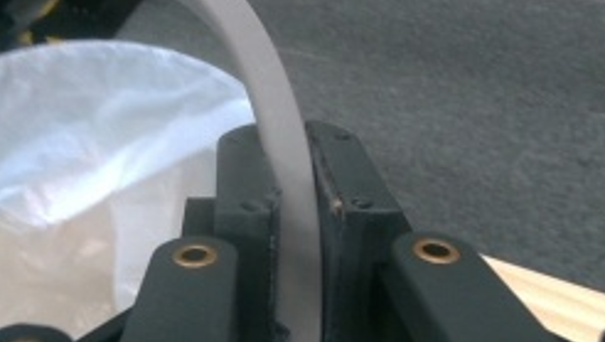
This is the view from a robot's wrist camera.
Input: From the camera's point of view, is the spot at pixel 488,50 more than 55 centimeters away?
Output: Yes.
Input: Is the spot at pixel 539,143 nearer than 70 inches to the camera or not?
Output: Yes.
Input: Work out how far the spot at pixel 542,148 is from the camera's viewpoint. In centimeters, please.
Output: It's about 116.3 centimeters away.
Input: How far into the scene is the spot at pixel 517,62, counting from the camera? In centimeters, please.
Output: 128.8 centimeters from the camera.
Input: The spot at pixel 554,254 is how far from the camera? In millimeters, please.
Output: I'd estimate 1049 millimeters.
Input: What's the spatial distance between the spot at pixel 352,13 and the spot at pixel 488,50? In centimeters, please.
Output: That's roughly 35.4 centimeters.
